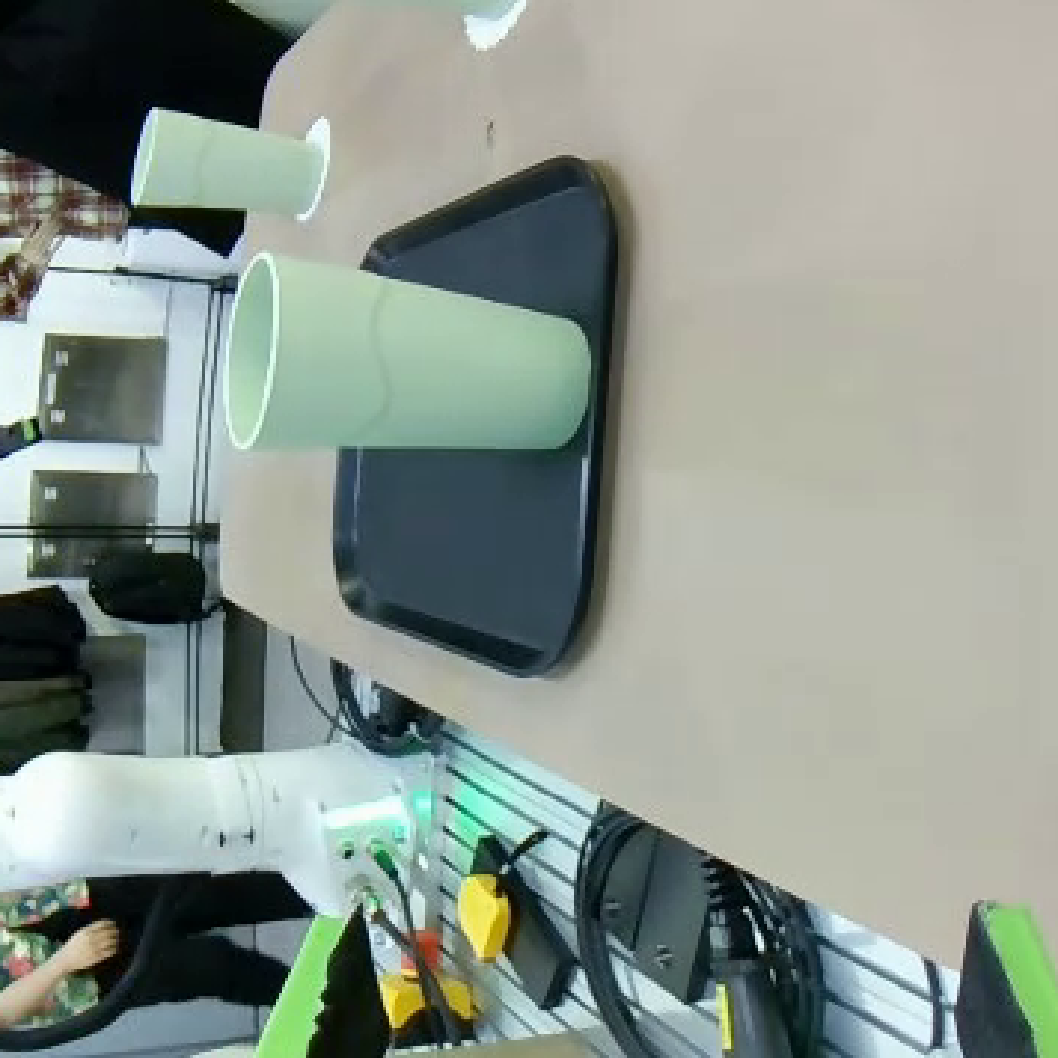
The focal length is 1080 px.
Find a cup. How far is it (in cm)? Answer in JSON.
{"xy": [346, 358], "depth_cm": 42.2}
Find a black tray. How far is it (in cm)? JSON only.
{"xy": [465, 545], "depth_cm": 61.4}
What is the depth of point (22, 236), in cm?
193.6
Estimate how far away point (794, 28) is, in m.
0.39
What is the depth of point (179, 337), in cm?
391.5
